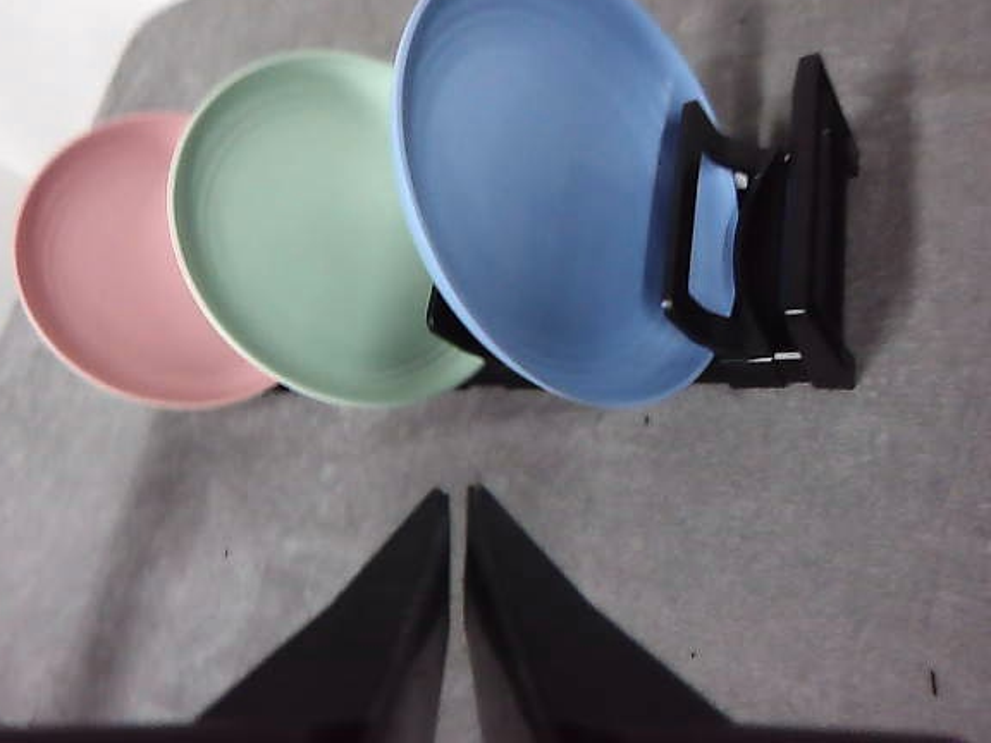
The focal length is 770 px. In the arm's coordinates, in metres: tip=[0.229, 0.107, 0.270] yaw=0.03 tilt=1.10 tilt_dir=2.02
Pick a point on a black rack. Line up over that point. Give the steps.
Black rack: at (802, 334)
Going straight down, the gripper lands at: (870, 704)
Offset right in the picture ≈ 0.025 m (measured parallel to the ground, though from here the point appears left of the landing spot)
Offset up in the picture ≈ 0.117 m
Picture right, in the arm's axes = (cos(yaw), sin(yaw)) = (cos(0.03), sin(0.03)) = (1.000, 0.030)
Picture up, in the arm's axes = (-sin(yaw), cos(yaw)) = (-0.030, 1.000)
Move = offset right · picture right + offset up · picture up = 0.025 · (1.000, 0.030) + 0.117 · (-0.030, 1.000) = (0.021, 0.118) m
New position = tip + move = (0.229, 0.107) + (0.021, 0.118) = (0.250, 0.225) m
Length of the move = √(0.021² + 0.118²) = 0.120 m
Already lined up (within 0.02 m)? 0.120 ≥ 0.02, so no
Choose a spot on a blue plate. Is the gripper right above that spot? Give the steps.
Blue plate: at (541, 90)
Going straight down, the gripper lands at: (870, 704)
Offset right in the picture ≈ -0.038 m
Offset up in the picture ≈ 0.233 m
Picture right, in the arm's axes = (cos(yaw), sin(yaw)) = (cos(0.03), sin(0.03)) = (1.000, 0.030)
Picture up, in the arm's axes = (-sin(yaw), cos(yaw)) = (-0.030, 1.000)
Move = offset right · picture right + offset up · picture up = -0.038 · (1.000, 0.030) + 0.233 · (-0.030, 1.000) = (-0.045, 0.232) m
New position = tip + move = (0.229, 0.107) + (-0.045, 0.232) = (0.184, 0.339) m
Length of the move = √((-0.045)² + 0.232²) = 0.236 m
Lined up (within 0.02 m)? 0.236 ≥ 0.02, so no
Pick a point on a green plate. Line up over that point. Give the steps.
Green plate: at (296, 253)
Going straight down, the gripper lands at: (870, 704)
Offset right in the picture ≈ -0.193 m
Offset up in the picture ≈ 0.217 m
Picture right, in the arm's axes = (cos(yaw), sin(yaw)) = (cos(0.03), sin(0.03)) = (1.000, 0.030)
Picture up, in the arm's axes = (-sin(yaw), cos(yaw)) = (-0.030, 1.000)
Move = offset right · picture right + offset up · picture up = -0.193 · (1.000, 0.030) + 0.217 · (-0.030, 1.000) = (-0.200, 0.211) m
New position = tip + move = (0.229, 0.107) + (-0.200, 0.211) = (0.029, 0.318) m
Length of the move = √((-0.200)² + 0.211²) = 0.291 m
Already lined up (within 0.02 m)? 0.291 ≥ 0.02, so no
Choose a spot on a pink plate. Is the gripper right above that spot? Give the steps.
Pink plate: at (109, 303)
Going straight down, the gripper lands at: (870, 704)
Offset right in the picture ≈ -0.345 m
Offset up in the picture ≈ 0.237 m
Picture right, in the arm's axes = (cos(yaw), sin(yaw)) = (cos(0.03), sin(0.03)) = (1.000, 0.030)
Picture up, in the arm's axes = (-sin(yaw), cos(yaw)) = (-0.030, 1.000)
Move = offset right · picture right + offset up · picture up = -0.345 · (1.000, 0.030) + 0.237 · (-0.030, 1.000) = (-0.352, 0.227) m
New position = tip + move = (0.229, 0.107) + (-0.352, 0.227) = (-0.123, 0.334) m
Length of the move = √((-0.352)² + 0.227²) = 0.419 m
Lined up (within 0.02 m)? 0.419 ≥ 0.02, so no
